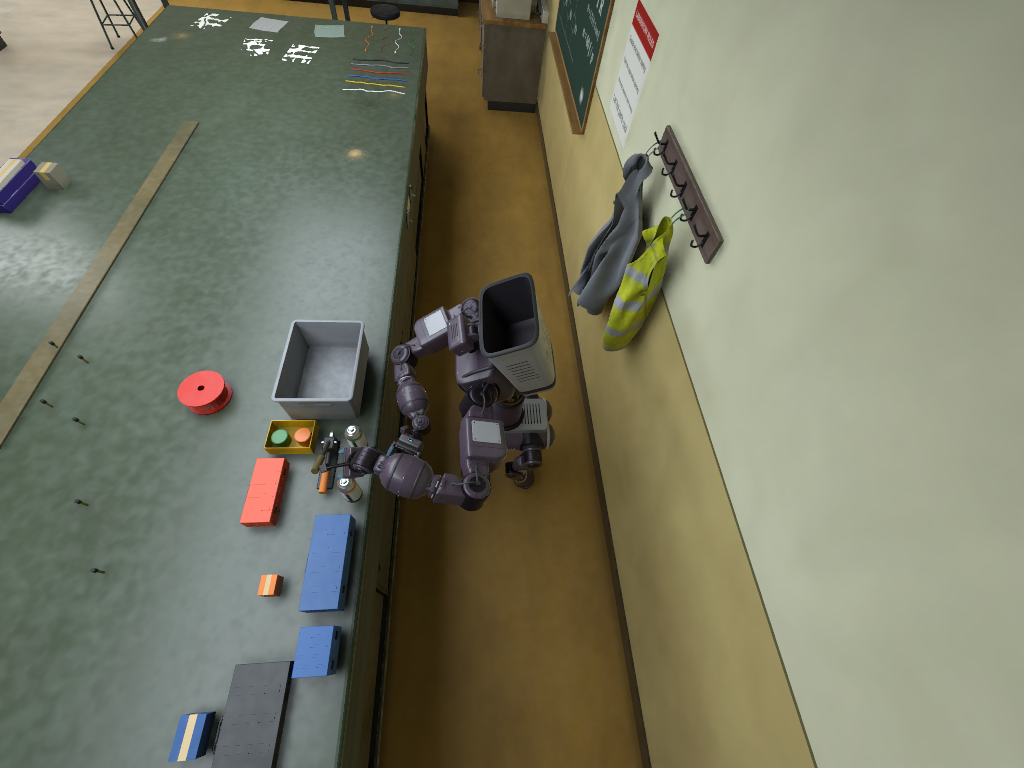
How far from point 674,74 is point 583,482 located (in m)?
2.116

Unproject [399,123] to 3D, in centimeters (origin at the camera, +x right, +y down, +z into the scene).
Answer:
(-79.6, -184.2, 301.3)

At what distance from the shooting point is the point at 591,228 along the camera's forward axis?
112.02 inches

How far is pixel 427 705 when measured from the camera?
2.033 m

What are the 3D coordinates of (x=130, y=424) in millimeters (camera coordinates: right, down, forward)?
(-1519, 161, 1696)

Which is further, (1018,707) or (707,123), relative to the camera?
(707,123)

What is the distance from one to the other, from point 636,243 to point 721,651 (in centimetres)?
163.2

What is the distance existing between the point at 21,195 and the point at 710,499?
367.4cm

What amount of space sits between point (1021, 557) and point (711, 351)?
89.7 centimetres

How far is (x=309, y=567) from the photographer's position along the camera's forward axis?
4.635 feet

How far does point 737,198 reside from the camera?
131.6cm

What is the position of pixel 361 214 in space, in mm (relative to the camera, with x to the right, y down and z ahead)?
(-874, -985, 2474)

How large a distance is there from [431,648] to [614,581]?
1.028 metres

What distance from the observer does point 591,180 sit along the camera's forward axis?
9.338 feet

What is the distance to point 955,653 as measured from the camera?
0.729 metres

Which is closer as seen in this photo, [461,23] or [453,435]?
[453,435]

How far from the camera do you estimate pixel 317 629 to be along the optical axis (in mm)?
1312

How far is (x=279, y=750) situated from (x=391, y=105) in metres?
3.645

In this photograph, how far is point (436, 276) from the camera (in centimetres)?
350.3

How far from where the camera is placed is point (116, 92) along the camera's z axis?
113.82 inches

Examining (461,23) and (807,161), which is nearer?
(807,161)

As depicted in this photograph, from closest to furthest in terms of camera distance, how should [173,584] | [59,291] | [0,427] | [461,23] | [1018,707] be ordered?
[1018,707] < [173,584] < [0,427] < [59,291] < [461,23]

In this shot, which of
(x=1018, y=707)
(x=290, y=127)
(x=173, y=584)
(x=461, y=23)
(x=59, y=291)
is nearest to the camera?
(x=1018, y=707)
